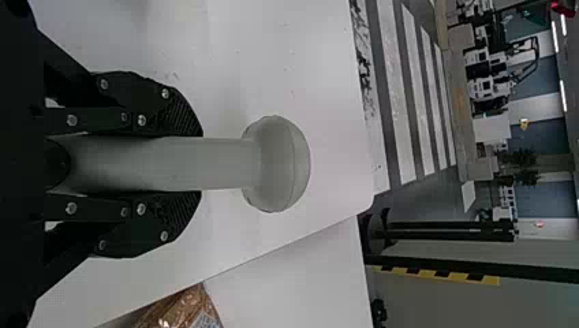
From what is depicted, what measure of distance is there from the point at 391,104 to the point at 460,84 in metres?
4.479

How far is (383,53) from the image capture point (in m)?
2.978

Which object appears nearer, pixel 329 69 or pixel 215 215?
pixel 215 215

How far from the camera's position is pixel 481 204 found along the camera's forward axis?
26.749 ft

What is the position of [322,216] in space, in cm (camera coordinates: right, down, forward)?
(3.9, 7.3, 40.4)

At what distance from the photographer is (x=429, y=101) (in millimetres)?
4377

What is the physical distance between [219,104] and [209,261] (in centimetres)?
14.3

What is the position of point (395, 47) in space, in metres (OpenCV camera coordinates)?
(1.145, -1.309, 3.345)

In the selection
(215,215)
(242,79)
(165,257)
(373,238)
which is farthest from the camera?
(373,238)

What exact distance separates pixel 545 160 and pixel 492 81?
6684 mm

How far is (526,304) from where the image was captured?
5.537 feet

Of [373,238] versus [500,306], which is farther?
[373,238]

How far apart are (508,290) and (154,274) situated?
2165mm

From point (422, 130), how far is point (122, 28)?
13.510ft

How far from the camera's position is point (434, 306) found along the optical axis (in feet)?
6.497

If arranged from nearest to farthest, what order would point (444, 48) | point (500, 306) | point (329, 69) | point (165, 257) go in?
point (165, 257) → point (329, 69) → point (500, 306) → point (444, 48)

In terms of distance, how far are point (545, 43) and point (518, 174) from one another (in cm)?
514.5

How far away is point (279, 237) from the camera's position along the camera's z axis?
0.330 meters

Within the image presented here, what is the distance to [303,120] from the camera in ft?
1.281

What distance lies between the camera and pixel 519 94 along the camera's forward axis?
1219.3 cm

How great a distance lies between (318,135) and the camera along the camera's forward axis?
41.6cm

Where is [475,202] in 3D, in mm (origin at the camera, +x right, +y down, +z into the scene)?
(4534, 1005, 7355)

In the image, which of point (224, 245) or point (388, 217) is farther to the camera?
point (388, 217)
